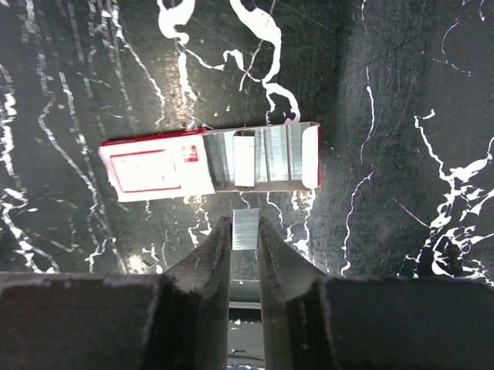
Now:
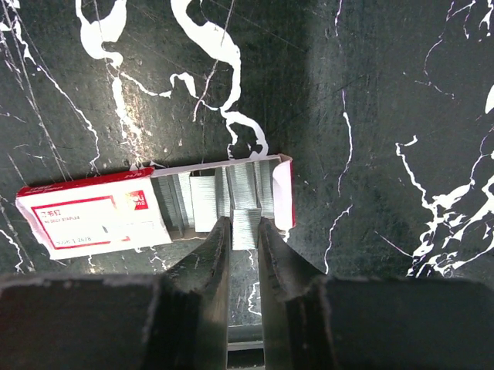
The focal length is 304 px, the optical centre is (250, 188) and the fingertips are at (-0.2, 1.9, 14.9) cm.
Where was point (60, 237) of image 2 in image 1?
[127, 183]
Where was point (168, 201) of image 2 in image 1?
[214, 158]
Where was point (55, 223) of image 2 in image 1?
[126, 170]
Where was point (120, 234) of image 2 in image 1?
[174, 183]
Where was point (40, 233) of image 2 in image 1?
[113, 178]
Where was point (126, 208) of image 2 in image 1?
[181, 161]
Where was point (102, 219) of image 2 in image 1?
[161, 169]
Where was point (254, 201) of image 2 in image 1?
[286, 163]
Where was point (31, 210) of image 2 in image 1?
[109, 158]
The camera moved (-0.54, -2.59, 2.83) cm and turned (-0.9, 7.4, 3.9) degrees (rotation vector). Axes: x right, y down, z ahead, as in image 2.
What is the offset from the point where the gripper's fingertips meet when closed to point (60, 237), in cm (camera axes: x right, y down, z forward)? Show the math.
Match in image 1: (127, 183)
Lens distortion: small
With the camera's turn undone = (127, 183) rotated by (0.9, -7.4, -3.9) degrees = (78, 188)
Parallax in y = 188 - 237 = -49 px
Pixels from centre = 188 - 188 = 0 px
Depth = (focal length * move down - pixels from centre * move ahead) / parallax = (304 * (-2.59) - 0 * 2.83) / (-49) = (-787.36 - 0) / (-49) = -787.36 / (-49) = 16.1 cm
Right of the camera = (x - centre x) * depth / focal length = (60 - 250) * 16.1 / 304 = -10.1 cm
Down from the camera = (y - centre y) * depth / focal length = (237 - 188) * 16.1 / 304 = 2.6 cm
From the fingertips = (right, down, depth) - fingertips = (-10.1, 2.6, 16.1) - (-0.2, 1.9, 14.9) = (-9.9, 0.7, 1.2) cm
Between the fingers? no
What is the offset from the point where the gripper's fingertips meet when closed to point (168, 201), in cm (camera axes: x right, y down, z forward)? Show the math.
Match in image 1: (214, 158)
Lens distortion: small
With the camera's turn undone = (214, 158) rotated by (0.9, -7.4, -3.9) degrees = (171, 156)
Parallax in y = 156 - 201 = -45 px
Pixels from centre = 156 - 188 = -32 px
Depth = (focal length * move down - pixels from centre * move ahead) / parallax = (304 * (-2.59) - (-32) * 2.83) / (-45) = (-787.36 - (-90.56)) / (-45) = -696.8 / (-45) = 15.5 cm
Right of the camera = (x - centre x) * depth / focal length = (168 - 250) * 15.5 / 304 = -4.2 cm
Down from the camera = (y - centre y) * depth / focal length = (201 - 188) * 15.5 / 304 = 0.7 cm
From the fingertips = (right, down, depth) - fingertips = (-4.2, 0.7, 15.5) - (-0.2, 1.9, 14.9) = (-4.0, -1.2, 0.6) cm
Between the fingers? maybe
